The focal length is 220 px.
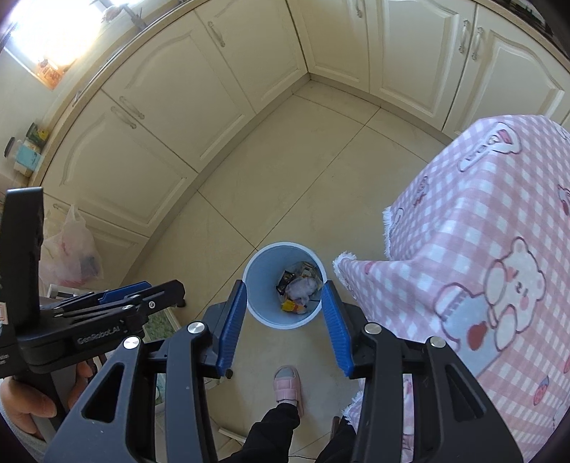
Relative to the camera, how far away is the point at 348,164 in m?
0.923

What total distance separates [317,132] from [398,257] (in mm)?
865

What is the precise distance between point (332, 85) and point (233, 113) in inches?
23.45

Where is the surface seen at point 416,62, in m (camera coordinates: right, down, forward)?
(0.500, -0.641, 0.551)

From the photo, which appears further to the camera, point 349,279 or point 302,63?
point 302,63

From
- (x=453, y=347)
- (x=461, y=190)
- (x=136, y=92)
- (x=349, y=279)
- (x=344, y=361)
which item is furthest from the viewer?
(x=136, y=92)

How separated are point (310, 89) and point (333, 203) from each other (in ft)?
2.458

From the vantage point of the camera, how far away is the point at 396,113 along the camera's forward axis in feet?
2.974

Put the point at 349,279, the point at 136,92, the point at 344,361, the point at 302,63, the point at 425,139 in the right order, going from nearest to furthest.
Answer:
the point at 344,361
the point at 349,279
the point at 136,92
the point at 425,139
the point at 302,63

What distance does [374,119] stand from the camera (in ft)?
3.119

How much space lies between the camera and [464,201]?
0.136 meters

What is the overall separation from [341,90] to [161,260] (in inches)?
53.63

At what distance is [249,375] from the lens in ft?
2.557

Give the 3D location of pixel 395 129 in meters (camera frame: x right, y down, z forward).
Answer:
(0.534, -0.494, 0.906)

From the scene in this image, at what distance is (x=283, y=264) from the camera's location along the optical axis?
0.787 meters

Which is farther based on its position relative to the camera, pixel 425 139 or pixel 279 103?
pixel 279 103

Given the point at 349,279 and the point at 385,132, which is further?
the point at 385,132

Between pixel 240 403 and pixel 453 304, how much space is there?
995mm

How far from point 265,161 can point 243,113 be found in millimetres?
271

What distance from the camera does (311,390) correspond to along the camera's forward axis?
70.4 centimetres

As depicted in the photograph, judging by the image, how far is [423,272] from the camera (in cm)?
14.6

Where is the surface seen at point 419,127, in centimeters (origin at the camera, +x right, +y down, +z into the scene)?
(65.5, -50.4, 85.5)

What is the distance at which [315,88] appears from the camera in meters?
1.105
